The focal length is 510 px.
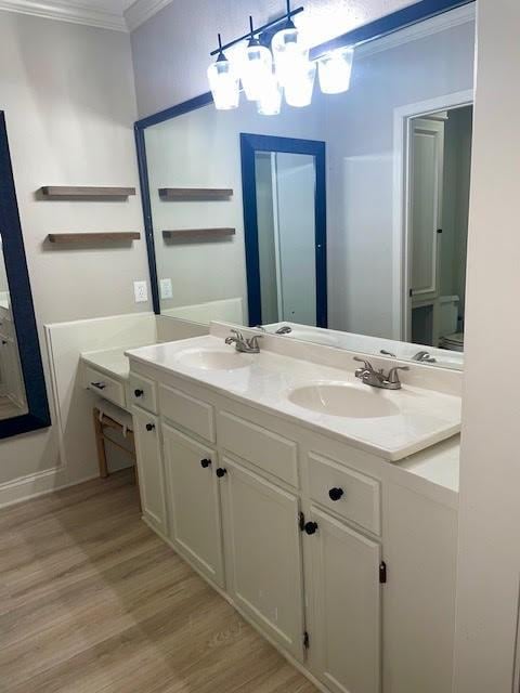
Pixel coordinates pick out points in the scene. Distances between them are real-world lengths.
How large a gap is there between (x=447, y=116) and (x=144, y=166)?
1826 mm

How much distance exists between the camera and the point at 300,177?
2051mm

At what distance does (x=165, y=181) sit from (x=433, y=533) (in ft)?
7.61

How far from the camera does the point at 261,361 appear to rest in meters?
2.10

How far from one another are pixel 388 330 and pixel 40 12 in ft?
7.46

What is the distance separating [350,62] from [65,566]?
7.57 ft

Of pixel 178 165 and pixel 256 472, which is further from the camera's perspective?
pixel 178 165

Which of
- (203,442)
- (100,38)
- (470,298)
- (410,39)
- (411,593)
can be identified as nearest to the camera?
(470,298)

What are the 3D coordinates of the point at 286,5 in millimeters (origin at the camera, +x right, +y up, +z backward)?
(93, 1198, -1787)

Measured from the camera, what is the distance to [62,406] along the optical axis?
9.36ft

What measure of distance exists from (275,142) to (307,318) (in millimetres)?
748

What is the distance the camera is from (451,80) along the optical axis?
1481 mm

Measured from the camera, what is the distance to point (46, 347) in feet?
9.02

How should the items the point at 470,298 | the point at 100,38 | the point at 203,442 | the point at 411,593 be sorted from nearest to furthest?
the point at 470,298, the point at 411,593, the point at 203,442, the point at 100,38

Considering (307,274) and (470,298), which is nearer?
(470,298)

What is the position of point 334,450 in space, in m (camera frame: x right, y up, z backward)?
(0.19, -0.27, -1.32)

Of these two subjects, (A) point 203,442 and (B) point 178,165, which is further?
(B) point 178,165

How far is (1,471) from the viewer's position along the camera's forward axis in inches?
107

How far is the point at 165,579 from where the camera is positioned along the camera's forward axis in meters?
2.11

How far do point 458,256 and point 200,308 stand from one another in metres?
1.54

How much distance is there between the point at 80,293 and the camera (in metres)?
2.79

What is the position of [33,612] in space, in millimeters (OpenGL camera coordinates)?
(-883, -1034, -1976)

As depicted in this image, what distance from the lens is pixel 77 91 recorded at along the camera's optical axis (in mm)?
2631
